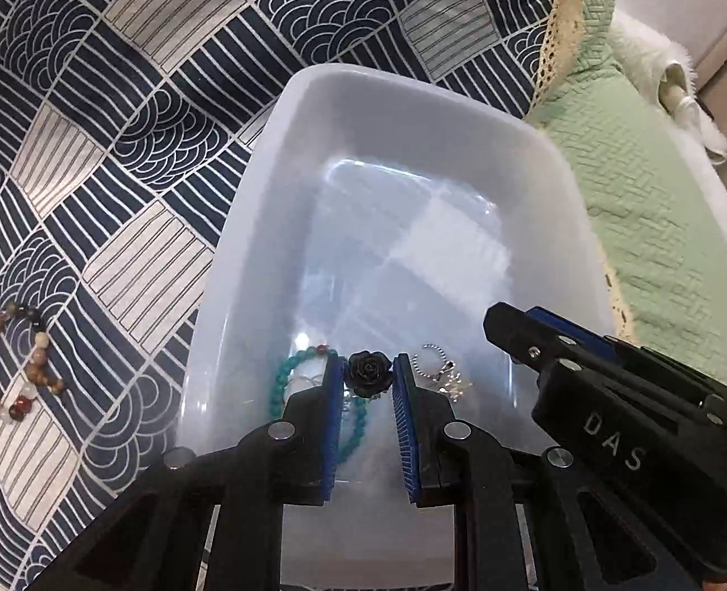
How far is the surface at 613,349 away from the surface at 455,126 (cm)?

roughly 18.9 cm

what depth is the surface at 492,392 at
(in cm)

roughly 20.6 cm

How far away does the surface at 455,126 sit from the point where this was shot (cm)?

roughly 22.8 cm

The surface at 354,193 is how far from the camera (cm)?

roughly 24.1 cm

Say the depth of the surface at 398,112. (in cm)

roughly 22.1 cm

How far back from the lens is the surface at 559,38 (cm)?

roughly 18.9 cm

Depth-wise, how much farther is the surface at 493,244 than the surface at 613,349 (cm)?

roughly 13.6 cm

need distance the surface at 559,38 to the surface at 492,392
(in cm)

roughly 28.2 cm

